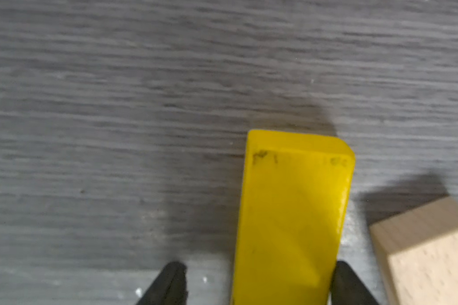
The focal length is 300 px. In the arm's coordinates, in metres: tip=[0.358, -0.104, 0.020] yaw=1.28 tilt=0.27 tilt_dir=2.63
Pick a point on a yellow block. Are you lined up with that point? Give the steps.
Yellow block: at (287, 249)
Spot straight below the gripper: (251, 280)
Gap right in the image ≈ 0.009 m
Gap up in the image ≈ 0.020 m
Image right, in the arm's axes = (cos(yaw), sin(yaw)) = (cos(1.28), sin(1.28)) = (0.287, 0.958)
Image up, in the arm's axes = (-sin(yaw), cos(yaw)) = (-0.958, 0.287)
Move = gap right × image right + gap up × image up = 0.009 × (0.287, 0.958) + 0.020 × (-0.958, 0.287) = (-0.017, 0.014) m
Goal = tip + move = (0.358, -0.104) + (-0.017, 0.014) = (0.341, -0.090) m
Length of the move = √((-0.017)² + 0.014²) = 0.022 m
Lined up (within 0.02 m)? 0.022 ≥ 0.02, so no
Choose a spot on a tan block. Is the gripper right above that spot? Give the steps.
Tan block: at (439, 294)
Spot straight below the gripper: (251, 280)
Gap right in the image ≈ 0.053 m
Gap up in the image ≈ 0.003 m
Image right, in the arm's axes = (cos(yaw), sin(yaw)) = (cos(1.28), sin(1.28)) = (0.287, 0.958)
Image up, in the arm's axes = (-sin(yaw), cos(yaw)) = (-0.958, 0.287)
Move = gap right × image right + gap up × image up = 0.053 × (0.287, 0.958) + 0.003 × (-0.958, 0.287) = (0.012, 0.052) m
Goal = tip + move = (0.358, -0.104) + (0.012, 0.052) = (0.370, -0.052) m
Length of the move = √(0.012² + 0.052²) = 0.053 m
Lined up (within 0.02 m)? 0.053 ≥ 0.02, so no
